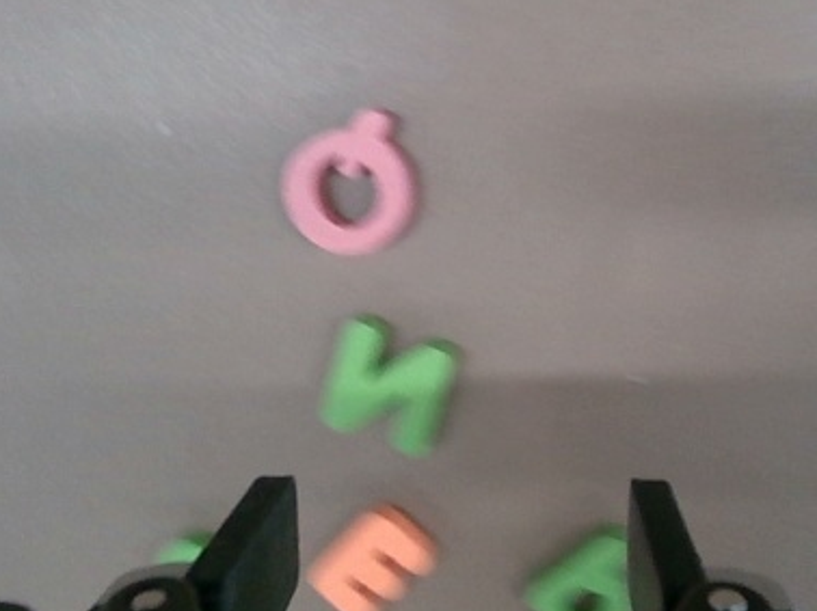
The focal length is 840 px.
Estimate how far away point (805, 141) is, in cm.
21.7
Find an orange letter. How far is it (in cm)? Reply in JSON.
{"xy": [377, 562], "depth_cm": 23.5}
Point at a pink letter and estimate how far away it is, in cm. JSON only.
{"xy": [346, 188], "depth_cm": 22.6}
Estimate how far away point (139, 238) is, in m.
0.233
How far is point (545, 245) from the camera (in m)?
0.225
